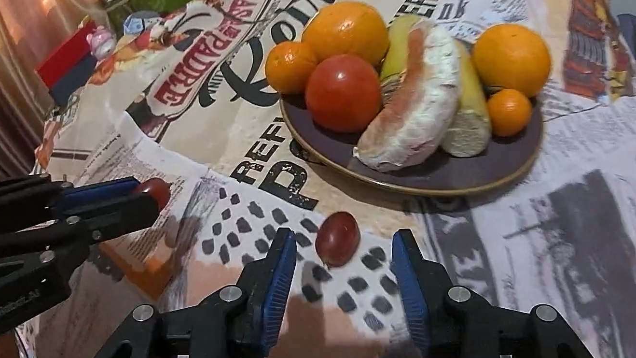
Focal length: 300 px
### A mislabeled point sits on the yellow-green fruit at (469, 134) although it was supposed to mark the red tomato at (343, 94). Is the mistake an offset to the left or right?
right

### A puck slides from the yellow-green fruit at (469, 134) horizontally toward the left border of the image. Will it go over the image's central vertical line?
yes

